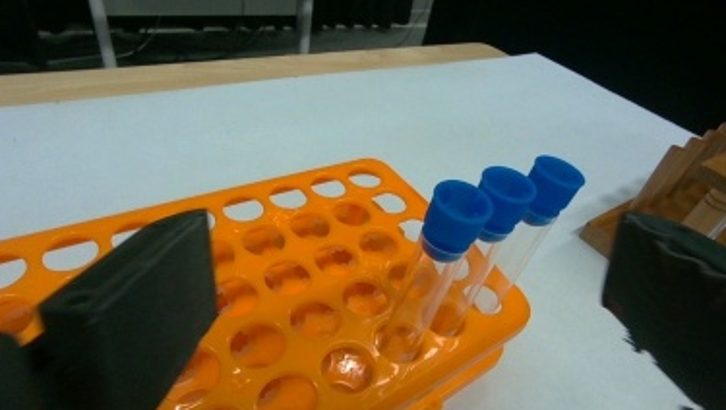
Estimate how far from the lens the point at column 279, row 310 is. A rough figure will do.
Roughly 15 centimetres.

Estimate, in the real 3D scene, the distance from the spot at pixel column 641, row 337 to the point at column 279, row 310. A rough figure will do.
Roughly 11 centimetres.

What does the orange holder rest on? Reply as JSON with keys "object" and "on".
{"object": "orange holder", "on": "white tabletop"}

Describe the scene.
An orange plastic rack with many round holes sits on a white tabletop, holding three clear tubes with blue caps at its right end. Part of a wooden object is visible at the right edge, and dark gripper fingers intrude from both sides. The background is mostly dark, with a wooden edge along the far side of the table.

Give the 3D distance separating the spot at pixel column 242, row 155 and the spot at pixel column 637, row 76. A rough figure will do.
Roughly 97 centimetres.

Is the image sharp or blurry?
Slightly soft, but mostly clear

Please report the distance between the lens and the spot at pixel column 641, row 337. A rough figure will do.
Roughly 8 centimetres.

